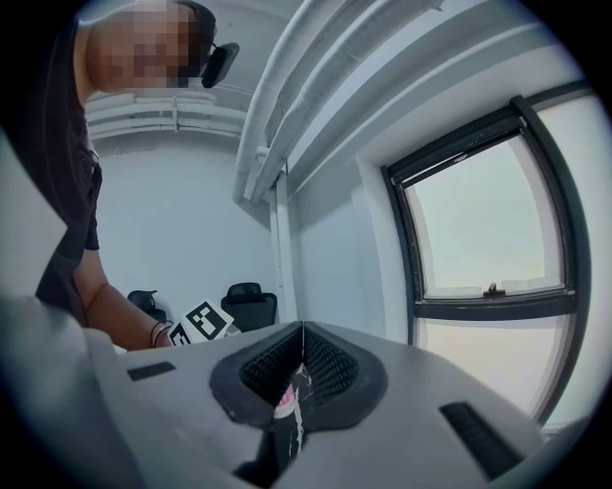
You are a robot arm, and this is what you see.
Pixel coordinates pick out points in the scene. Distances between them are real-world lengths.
Query: Tell me how far it is between the spot at (410, 246) and the spot at (404, 242).
Result: 42 millimetres.
Query: Between the spot at (386, 244) and the spot at (220, 366), which is at greater depth?
Result: The spot at (386, 244).
Query: Determine the distance from the spot at (220, 366) to the spot at (376, 230).
Result: 689 millimetres.
Query: Taking 2800 millimetres as the threshold, is the spot at (214, 156) beyond it from the camera? True or false?
Result: False.
Query: distance from camera to the spot at (404, 242)?
Result: 704 millimetres.
Query: What's the z-distance of the spot at (410, 246) from the camera?
Result: 695 millimetres.
Query: Give me the depth of the spot at (388, 187).
Result: 760 millimetres.
Query: Distance of the spot at (376, 230) from the lens?
Result: 623 millimetres.
